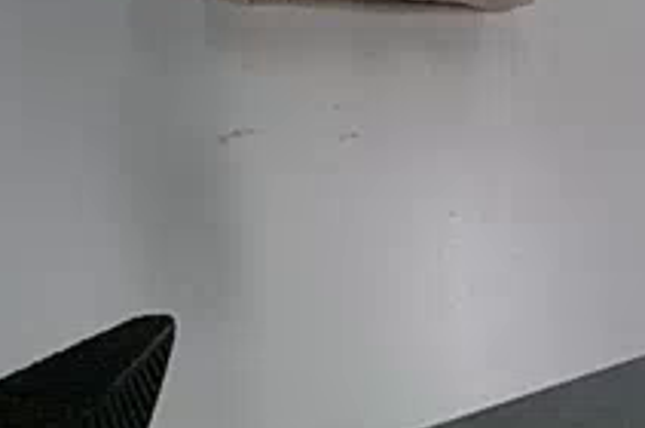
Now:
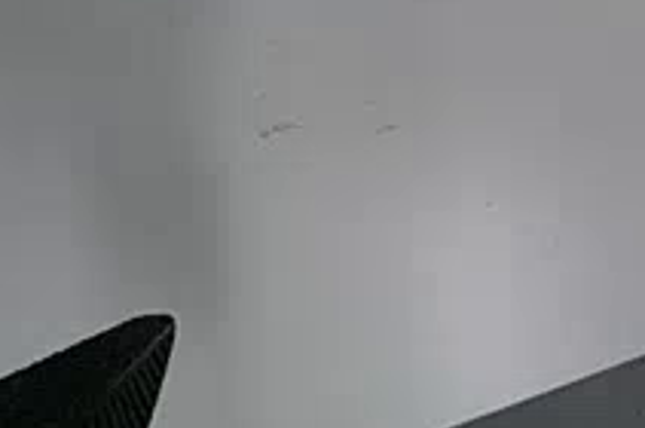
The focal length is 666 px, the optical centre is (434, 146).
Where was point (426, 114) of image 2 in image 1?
[393, 122]
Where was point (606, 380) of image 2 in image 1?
[590, 372]
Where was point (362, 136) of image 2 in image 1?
[326, 142]
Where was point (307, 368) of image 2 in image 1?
[259, 370]
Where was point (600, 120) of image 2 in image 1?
[574, 131]
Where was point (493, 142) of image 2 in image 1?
[461, 150]
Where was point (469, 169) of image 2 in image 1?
[435, 177]
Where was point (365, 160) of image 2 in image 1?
[328, 166]
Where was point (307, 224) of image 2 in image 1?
[266, 229]
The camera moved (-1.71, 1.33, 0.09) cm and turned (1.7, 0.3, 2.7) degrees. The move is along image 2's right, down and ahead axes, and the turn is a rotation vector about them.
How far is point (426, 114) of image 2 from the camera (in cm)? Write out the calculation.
Same point in image 1: (393, 122)
Lens distortion: small
Corrected for the turn = (393, 122) rotated by (-1.7, -0.3, -2.7) degrees = (389, 144)
Disparity in x = 389 - 426 = -37 px
Pixels from centre = 389 - 434 = -45 px
Depth = (focal length * move right - pixels from centre * move ahead) / disparity = (666 * (-1.71) - (-45) * 0.09) / (-37) = (-1138.86 - (-4.05)) / (-37) = -1134.81 / (-37) = 30.7 cm
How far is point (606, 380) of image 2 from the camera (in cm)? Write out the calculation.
Same point in image 1: (590, 372)
Lens distortion: small
Corrected for the turn = (590, 372) rotated by (-1.7, -0.3, -2.7) degrees = (599, 386)
Disparity in x = 599 - 606 = -7 px, too small to triangulate
Depth by eye: about 146.8 cm
